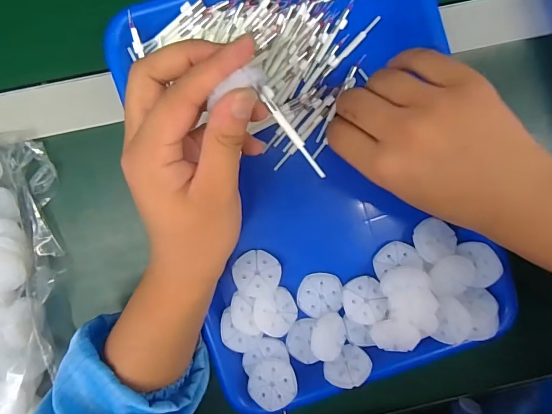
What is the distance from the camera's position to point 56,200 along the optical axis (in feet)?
1.07

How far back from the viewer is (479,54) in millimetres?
335

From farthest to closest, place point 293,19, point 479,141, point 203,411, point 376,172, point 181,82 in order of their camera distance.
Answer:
point 203,411
point 293,19
point 376,172
point 479,141
point 181,82

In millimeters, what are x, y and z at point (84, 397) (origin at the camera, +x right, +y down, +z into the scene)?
(-122, 121, 253)

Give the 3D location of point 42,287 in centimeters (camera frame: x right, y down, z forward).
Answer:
(-18.6, 6.4, 31.6)

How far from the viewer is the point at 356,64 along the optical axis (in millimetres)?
322

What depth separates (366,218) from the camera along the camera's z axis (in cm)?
33.4

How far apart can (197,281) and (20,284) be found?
0.513 ft

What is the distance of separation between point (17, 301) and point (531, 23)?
0.48m

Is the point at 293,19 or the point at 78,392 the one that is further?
the point at 293,19

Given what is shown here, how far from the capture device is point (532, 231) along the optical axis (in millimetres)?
241

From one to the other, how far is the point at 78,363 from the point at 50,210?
0.13m

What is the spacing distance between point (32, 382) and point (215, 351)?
14.2cm

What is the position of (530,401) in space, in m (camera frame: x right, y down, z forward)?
(0.225, 0.172, 0.350)

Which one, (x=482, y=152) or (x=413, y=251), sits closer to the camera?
(x=482, y=152)

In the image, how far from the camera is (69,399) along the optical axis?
9.85 inches

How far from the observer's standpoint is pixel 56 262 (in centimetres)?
32.5

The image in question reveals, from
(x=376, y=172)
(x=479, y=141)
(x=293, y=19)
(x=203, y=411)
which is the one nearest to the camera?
(x=479, y=141)

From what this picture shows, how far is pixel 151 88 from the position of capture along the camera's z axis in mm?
226

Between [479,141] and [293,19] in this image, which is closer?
[479,141]

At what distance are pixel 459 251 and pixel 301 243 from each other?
0.429 feet

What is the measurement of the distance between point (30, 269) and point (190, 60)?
213mm

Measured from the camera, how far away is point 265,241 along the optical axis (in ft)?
1.09
